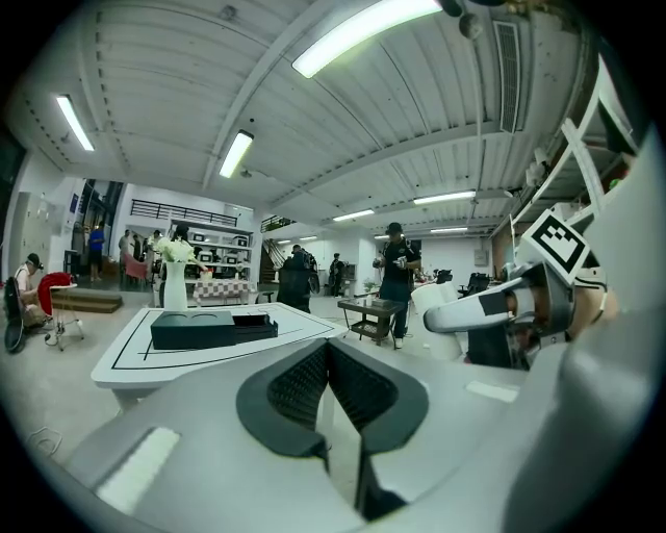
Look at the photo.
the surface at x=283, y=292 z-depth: 239cm
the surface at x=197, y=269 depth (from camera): 312cm
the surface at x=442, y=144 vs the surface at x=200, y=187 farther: the surface at x=200, y=187
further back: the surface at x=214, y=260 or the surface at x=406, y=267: the surface at x=214, y=260
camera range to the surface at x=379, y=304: 171cm
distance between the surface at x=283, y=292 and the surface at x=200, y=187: 345cm
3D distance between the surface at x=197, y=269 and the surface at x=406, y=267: 434cm
